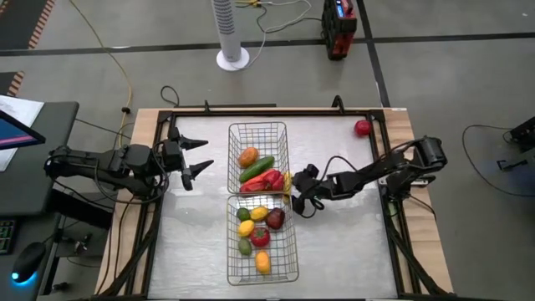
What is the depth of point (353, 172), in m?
0.800
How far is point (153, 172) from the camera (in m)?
0.724
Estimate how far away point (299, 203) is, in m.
0.909
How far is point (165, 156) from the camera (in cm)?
70.3
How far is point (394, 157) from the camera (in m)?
0.696
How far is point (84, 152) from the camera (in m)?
0.737
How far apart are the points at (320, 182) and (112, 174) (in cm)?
57.9
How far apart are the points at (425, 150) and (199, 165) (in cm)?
60.4
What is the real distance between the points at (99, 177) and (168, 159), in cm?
33.2
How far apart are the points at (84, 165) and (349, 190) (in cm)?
75.9
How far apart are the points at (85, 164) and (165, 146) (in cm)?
23.2
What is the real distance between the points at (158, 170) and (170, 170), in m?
0.030
